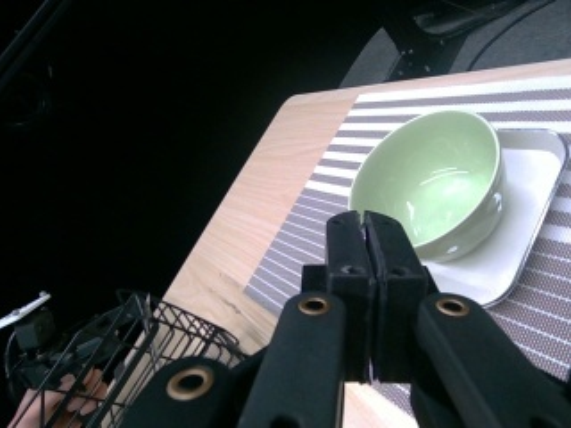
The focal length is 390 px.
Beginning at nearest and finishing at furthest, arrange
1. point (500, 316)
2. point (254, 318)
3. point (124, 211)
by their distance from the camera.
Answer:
point (500, 316) < point (254, 318) < point (124, 211)

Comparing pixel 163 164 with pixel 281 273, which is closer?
pixel 281 273

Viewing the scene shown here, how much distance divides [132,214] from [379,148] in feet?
3.304

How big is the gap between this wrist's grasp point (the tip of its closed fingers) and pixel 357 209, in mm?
205

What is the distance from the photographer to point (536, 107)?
30.7 centimetres

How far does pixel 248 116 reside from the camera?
132.4 cm

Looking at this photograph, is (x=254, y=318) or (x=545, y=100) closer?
(x=545, y=100)

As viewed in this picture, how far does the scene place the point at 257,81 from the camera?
1.318 metres

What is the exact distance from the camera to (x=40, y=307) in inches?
19.38

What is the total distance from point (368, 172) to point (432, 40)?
1.494 metres

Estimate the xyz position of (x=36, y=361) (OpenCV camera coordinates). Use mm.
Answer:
(-273, 162, 448)

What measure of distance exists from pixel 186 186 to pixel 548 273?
1.130m

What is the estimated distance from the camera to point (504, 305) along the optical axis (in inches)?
9.87

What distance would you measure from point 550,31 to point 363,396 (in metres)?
1.460

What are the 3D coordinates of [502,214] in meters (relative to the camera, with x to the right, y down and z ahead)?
(0.165, 0.001, 0.280)

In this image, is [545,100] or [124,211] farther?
[124,211]

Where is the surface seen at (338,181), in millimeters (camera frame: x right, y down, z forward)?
(62, -39, 451)

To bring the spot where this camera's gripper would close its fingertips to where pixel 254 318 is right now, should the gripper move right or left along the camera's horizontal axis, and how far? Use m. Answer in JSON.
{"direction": "left", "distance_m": 0.053}

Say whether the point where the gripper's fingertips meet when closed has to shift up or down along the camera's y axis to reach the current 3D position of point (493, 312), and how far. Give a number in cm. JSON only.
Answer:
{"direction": "down", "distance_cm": 5.9}

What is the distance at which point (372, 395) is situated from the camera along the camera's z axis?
11.38 inches

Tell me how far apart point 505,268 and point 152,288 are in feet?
3.840

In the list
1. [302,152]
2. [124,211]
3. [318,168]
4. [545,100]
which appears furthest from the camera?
[124,211]

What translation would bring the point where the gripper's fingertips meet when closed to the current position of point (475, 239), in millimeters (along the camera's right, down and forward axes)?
(113, 9, 147)

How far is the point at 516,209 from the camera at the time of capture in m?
0.274

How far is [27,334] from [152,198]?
2.542ft

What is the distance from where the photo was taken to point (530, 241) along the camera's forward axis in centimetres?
24.5

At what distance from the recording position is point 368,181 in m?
0.324
